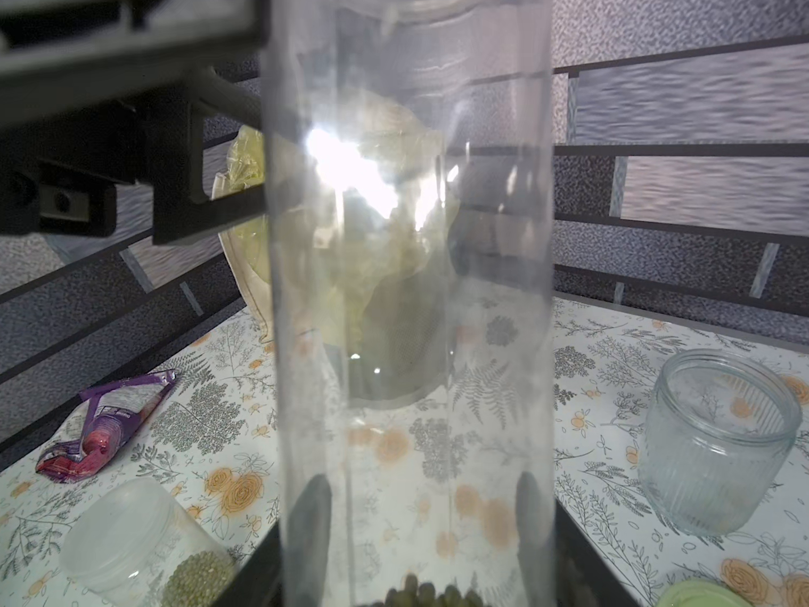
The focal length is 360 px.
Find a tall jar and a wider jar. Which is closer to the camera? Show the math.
Tall jar: at (430, 450), depth ~ 6.1 cm
Wider jar: at (725, 412), depth ~ 25.3 cm
Comparison: 6.1 < 25.3
Closer: tall jar
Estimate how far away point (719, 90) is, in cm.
38.6
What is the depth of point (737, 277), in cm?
46.0
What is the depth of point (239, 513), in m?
0.388
